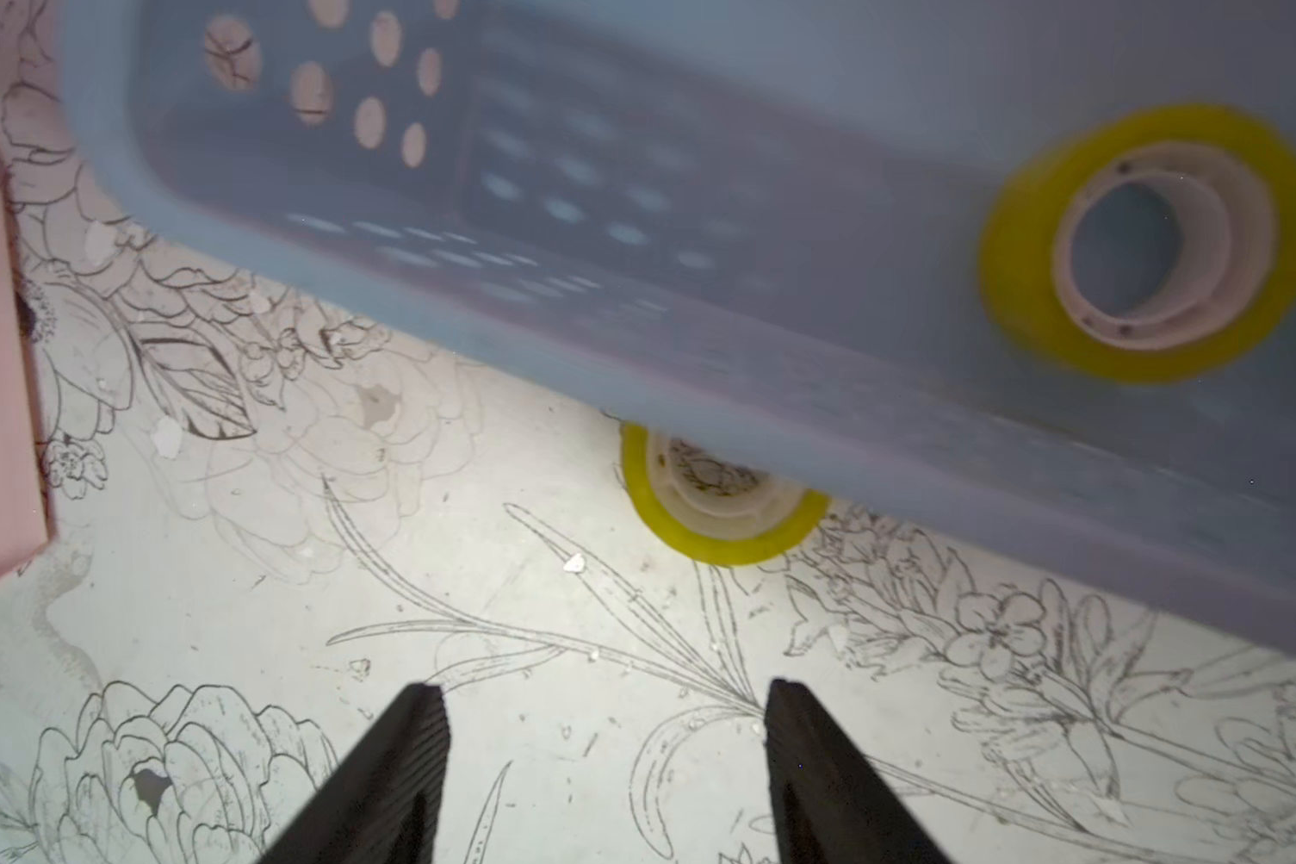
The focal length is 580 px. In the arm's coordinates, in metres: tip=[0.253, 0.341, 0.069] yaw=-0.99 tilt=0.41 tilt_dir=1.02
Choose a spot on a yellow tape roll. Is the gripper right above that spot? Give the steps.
Yellow tape roll: at (1224, 170)
Spot straight below the gripper: (649, 573)
Error right in the picture ≈ 0.107 m
Error up in the picture ≈ 0.089 m
Picture right, in the arm's axes = (cos(yaw), sin(yaw)) = (cos(-0.99), sin(-0.99)) = (0.549, -0.836)
Picture up, in the arm's axes = (-sin(yaw), cos(yaw)) = (0.836, 0.549)
Move = error right × picture right + error up × picture up = 0.107 × (0.549, -0.836) + 0.089 × (0.836, 0.549) = (0.133, -0.041) m
Goal = tip + move = (0.253, 0.341) + (0.133, -0.041) = (0.386, 0.300) m
Length of the move = √(0.133² + (-0.041)²) = 0.139 m
Lined up (within 0.02 m)? 0.139 ≥ 0.02, so no
